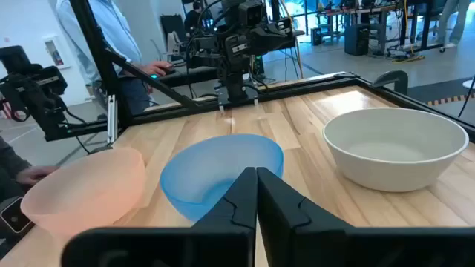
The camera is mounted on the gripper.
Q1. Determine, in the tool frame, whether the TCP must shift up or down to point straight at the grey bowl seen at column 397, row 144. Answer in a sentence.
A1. To aim directly at the grey bowl seen at column 397, row 144, the end effector must shift, in its own frame, down.

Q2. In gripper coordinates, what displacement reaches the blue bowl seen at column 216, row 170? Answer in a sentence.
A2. Measured from the fingertips in the tool frame, the blue bowl seen at column 216, row 170 lies 4.2 cm left, 13.0 cm down and 23.8 cm forward.

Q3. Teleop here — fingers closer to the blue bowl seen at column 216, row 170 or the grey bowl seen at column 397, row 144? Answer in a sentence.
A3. From the fingertips, the nearer of the blue bowl seen at column 216, row 170 and the grey bowl seen at column 397, row 144 is the blue bowl.

